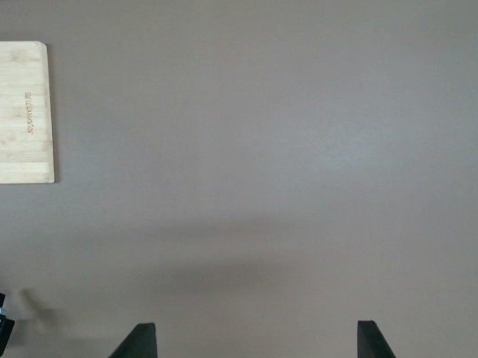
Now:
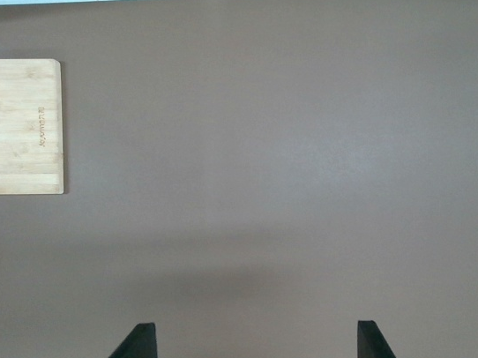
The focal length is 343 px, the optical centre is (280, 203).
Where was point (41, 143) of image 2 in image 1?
[29, 130]
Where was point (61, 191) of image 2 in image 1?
[51, 180]
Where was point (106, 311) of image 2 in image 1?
[101, 303]
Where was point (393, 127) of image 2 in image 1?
[395, 110]
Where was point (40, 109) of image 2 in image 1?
[26, 95]
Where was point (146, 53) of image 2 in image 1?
[137, 34]
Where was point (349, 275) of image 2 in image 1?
[350, 264]
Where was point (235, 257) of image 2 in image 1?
[233, 247]
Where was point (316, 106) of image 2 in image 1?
[314, 89]
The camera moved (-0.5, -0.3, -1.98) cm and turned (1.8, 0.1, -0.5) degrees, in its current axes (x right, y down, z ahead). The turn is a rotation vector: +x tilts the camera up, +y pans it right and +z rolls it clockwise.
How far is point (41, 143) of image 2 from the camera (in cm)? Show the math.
In image 1: (29, 130)
Lens distortion: small
Corrected for the turn = (29, 130) rotated by (-1.8, -0.1, 0.5) degrees = (30, 139)
Disparity in x = 30 - 41 = -11 px
Pixels from centre = 30 - 280 = -250 px
Depth = (focal length * move right - pixels from centre * move ahead) / disparity = (343 * (-0.5) - (-250) * (-1.98)) / (-11) = (-171.5 - 495) / (-11) = -666.5 / (-11) = 60.6 cm
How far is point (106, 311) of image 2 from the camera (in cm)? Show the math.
In image 1: (101, 303)
Lens distortion: small
Corrected for the turn = (101, 303) rotated by (-1.8, -0.1, 0.5) degrees = (98, 313)
Disparity in x = 98 - 106 = -8 px, too small to triangulate
Depth: about 62.8 cm
